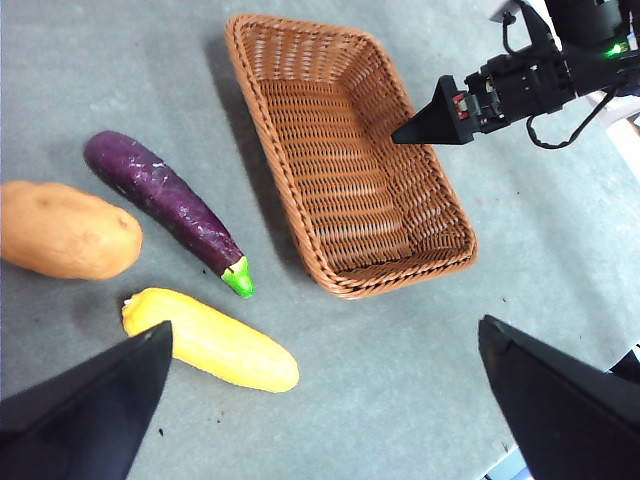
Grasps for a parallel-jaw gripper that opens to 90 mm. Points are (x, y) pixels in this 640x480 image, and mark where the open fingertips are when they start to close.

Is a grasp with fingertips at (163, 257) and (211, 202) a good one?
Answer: Yes

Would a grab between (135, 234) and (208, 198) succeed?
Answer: Yes

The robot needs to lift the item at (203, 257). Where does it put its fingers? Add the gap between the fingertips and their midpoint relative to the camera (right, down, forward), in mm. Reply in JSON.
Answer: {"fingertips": [[161, 260], [184, 174]], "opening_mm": 83, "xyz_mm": [-125, -21, 370]}

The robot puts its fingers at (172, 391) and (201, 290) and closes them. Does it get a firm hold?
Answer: Yes

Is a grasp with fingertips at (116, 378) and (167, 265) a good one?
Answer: No

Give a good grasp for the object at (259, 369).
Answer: [[193, 389], [228, 312]]

